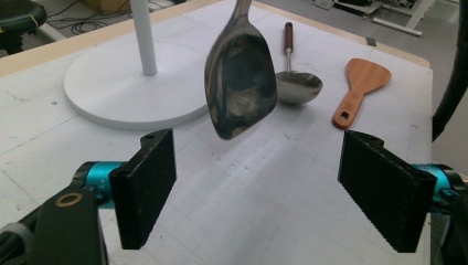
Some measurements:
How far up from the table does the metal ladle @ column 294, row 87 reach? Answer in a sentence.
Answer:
Its top is 54 millimeters up.
